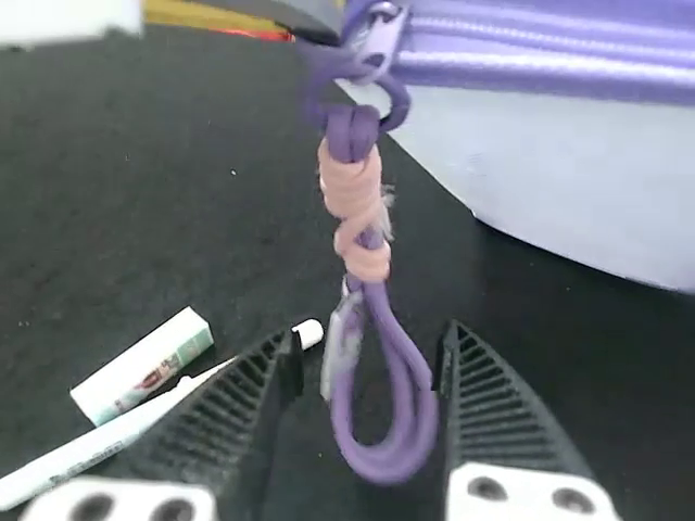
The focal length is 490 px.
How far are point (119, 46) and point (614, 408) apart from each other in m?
0.439

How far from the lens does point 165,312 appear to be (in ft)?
0.798

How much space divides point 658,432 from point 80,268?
28.2 cm

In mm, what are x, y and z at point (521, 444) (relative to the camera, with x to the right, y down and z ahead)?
(31, 32, 84)

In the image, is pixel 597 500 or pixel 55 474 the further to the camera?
pixel 55 474

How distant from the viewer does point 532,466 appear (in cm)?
8.0

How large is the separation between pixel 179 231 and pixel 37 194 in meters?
0.098

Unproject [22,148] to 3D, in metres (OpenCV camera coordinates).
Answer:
(-0.213, -0.071, 0.329)

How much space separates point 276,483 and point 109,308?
12.3cm

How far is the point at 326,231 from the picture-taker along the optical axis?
27.6 centimetres

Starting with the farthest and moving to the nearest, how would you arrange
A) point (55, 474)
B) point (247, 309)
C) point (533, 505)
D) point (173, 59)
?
point (173, 59)
point (247, 309)
point (55, 474)
point (533, 505)

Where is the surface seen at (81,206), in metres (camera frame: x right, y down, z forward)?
(-0.154, -0.029, 0.293)

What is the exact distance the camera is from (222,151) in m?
0.324

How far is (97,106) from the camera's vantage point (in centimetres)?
35.9

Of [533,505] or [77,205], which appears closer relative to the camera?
[533,505]

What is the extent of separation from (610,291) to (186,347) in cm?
20.4

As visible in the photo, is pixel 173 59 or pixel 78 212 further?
pixel 173 59

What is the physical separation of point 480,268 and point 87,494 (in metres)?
0.218

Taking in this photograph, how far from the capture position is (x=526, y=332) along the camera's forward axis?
231 mm

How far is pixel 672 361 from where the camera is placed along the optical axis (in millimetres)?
222

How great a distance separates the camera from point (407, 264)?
0.851 feet

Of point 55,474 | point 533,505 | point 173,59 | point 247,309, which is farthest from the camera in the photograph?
point 173,59

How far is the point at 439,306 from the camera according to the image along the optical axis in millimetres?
241
